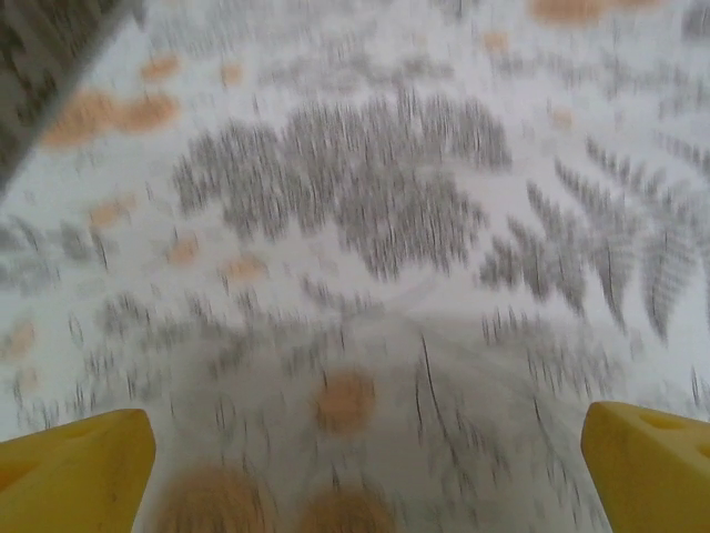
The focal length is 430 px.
The photo places pixel (243, 450) at a depth of 138 mm.
The photo places pixel (44, 261) at a depth of 186 mm.
Between pixel (131, 319) and pixel (484, 30), the distance is 234 mm.
The camera is separated from pixel (68, 301) by 174 mm.
Going straight from pixel (34, 425) to pixel (44, 261) covers 72 mm.
